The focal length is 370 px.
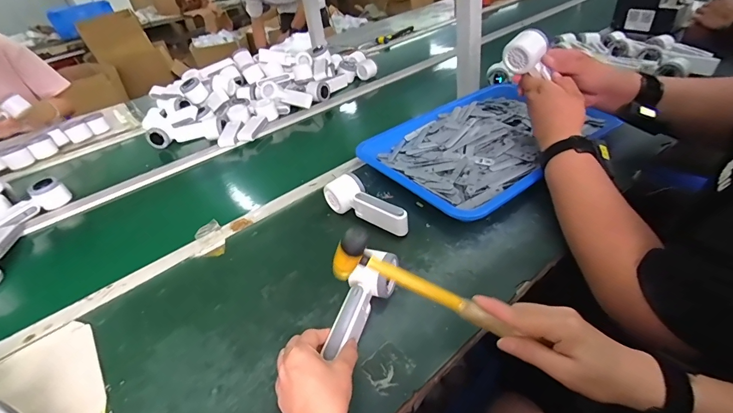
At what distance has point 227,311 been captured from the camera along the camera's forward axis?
521 mm

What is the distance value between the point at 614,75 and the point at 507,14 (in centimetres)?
175.6

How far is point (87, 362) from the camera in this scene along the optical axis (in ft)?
1.561

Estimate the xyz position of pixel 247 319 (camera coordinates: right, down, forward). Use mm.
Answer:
(-160, 152, 499)

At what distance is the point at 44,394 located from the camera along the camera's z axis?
0.449 m

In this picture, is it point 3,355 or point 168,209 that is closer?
point 3,355

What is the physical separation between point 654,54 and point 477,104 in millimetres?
521

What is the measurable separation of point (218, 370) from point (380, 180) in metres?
0.423

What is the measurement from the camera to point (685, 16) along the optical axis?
1.160m

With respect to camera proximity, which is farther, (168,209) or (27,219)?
(168,209)

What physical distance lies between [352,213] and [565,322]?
1.270 ft

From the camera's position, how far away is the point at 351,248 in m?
0.331

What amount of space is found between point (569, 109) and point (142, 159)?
1410 millimetres

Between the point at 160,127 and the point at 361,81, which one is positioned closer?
the point at 160,127

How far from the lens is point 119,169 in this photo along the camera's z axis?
136.0 centimetres

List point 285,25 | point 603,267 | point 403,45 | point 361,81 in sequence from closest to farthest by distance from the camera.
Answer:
point 603,267 → point 361,81 → point 403,45 → point 285,25

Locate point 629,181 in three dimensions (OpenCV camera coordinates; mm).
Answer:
(430, -41, 605)

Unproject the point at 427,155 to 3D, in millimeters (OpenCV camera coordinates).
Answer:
(118, -99, 723)

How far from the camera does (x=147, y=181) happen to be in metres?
0.850

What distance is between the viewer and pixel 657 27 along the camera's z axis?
1204mm

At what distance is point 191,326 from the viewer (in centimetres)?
49.9

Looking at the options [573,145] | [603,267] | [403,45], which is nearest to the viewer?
[603,267]

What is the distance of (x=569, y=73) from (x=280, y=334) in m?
0.601
